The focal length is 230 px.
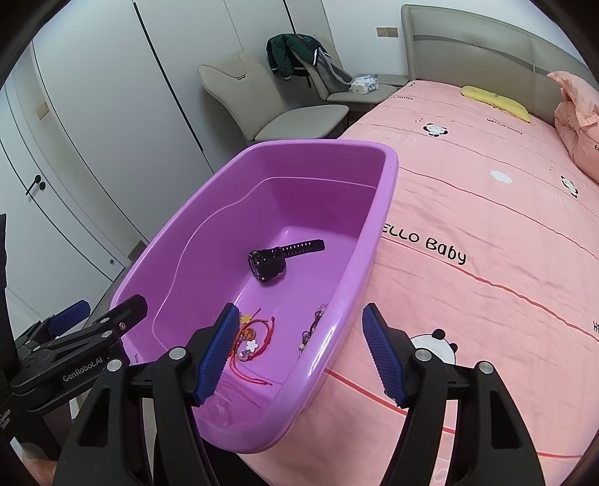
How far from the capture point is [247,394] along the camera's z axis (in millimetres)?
282

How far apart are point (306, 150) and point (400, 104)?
85.7 centimetres

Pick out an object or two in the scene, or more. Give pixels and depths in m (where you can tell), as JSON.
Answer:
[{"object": "black watch", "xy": [271, 260], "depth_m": 0.370}, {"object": "purple plastic tub", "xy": [378, 209], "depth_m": 0.193}, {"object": "yellow cushion", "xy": [494, 97]}, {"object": "pink bedspread", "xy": [487, 232], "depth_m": 0.350}, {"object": "beaded bracelet", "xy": [311, 329]}]

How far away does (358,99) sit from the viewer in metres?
1.037

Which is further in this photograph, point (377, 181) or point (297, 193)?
point (297, 193)

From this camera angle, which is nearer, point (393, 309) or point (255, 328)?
point (393, 309)

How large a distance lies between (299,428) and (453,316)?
27.2 centimetres

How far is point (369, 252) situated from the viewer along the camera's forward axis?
16.9cm

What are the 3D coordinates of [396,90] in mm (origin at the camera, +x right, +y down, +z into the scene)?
(596, -1031, 1074)

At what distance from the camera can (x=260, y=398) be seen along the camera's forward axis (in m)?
0.278

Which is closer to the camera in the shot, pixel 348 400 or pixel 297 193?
pixel 348 400

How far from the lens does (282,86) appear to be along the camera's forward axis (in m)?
1.208

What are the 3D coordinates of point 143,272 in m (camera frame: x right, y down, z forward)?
(-0.197, 0.022, 0.238)

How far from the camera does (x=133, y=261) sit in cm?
139.1

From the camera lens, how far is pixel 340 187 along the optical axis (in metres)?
0.344

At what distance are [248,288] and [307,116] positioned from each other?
928mm

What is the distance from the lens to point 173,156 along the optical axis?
918 mm

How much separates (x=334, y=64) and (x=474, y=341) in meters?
1.458
